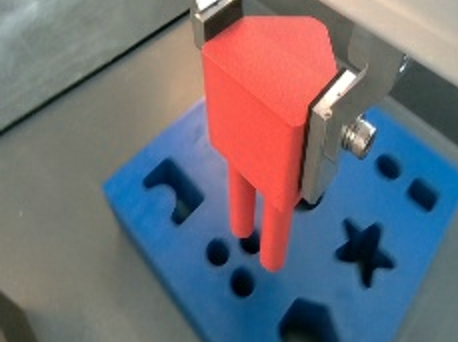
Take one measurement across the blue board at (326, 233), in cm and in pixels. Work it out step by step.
Physical size ≈ 23.6 cm
Edges: (196, 328), (435, 154)
Size in pixels = sqrt((435 - 196)^2 + (328 - 154)^2) = 296 px
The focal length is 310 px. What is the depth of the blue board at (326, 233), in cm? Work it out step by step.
Depth = focal length * physical size / size in pixels = 310 * 23.6 / 296 = 24.7 cm
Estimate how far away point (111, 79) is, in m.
0.394
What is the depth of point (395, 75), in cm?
9.3
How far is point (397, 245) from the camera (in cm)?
24.0
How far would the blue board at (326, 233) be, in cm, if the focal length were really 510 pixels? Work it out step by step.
Depth = focal length * physical size / size in pixels = 510 * 23.6 / 296 = 40.7 cm
